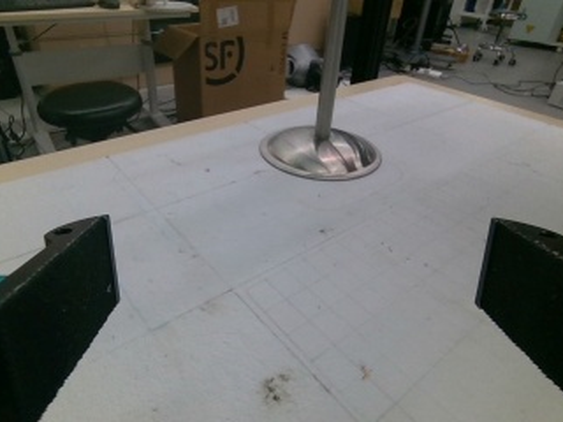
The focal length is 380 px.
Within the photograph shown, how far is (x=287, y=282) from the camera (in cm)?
28.8

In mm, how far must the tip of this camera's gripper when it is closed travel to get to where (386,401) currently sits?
154

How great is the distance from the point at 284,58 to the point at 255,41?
0.659ft

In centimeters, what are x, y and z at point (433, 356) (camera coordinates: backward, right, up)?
(-24.5, 9.5, -9.1)

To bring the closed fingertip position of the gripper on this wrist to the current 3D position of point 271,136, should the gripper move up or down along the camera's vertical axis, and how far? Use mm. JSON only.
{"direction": "up", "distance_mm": 103}

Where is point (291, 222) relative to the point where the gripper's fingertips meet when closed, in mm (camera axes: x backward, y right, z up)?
(-238, 5, -4)

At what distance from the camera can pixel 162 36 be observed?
1678mm

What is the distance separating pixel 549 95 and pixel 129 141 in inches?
133.95

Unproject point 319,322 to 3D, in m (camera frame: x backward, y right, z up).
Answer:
(-0.258, 0.025, -0.075)

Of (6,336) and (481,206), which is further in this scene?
(481,206)

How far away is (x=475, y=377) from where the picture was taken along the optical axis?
23.6 cm

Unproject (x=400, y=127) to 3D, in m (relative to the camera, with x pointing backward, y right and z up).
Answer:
(-0.571, 0.173, 0.123)

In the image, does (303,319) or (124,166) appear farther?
(124,166)

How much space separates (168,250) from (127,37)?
201.8 centimetres

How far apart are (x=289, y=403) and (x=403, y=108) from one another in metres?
0.553

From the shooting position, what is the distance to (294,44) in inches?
101.72

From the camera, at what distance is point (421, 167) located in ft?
1.522

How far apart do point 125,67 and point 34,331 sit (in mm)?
2024

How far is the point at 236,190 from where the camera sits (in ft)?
1.275

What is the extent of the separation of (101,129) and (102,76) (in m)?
0.829

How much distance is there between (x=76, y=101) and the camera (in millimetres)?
1106

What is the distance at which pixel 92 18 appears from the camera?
4.160 ft

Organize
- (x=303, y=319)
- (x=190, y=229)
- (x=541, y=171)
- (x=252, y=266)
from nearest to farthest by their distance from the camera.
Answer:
(x=303, y=319) → (x=252, y=266) → (x=190, y=229) → (x=541, y=171)

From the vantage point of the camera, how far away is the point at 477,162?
1.602 ft

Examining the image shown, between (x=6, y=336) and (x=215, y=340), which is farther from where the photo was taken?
(x=215, y=340)

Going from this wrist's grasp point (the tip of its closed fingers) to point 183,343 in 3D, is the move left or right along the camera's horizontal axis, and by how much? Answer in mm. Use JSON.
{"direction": "left", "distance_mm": 64}

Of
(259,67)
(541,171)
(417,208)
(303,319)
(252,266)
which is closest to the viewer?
(303,319)
